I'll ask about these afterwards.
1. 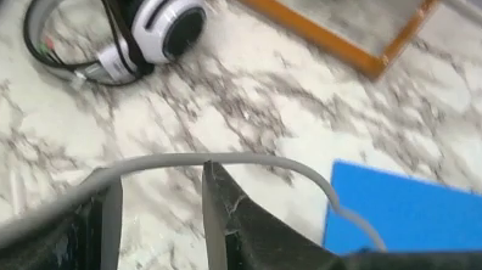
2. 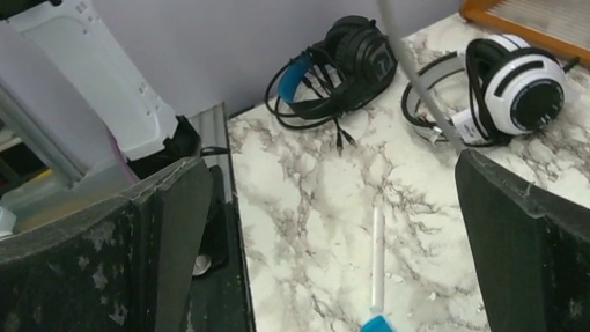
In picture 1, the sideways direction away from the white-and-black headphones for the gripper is right.
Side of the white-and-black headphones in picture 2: right.
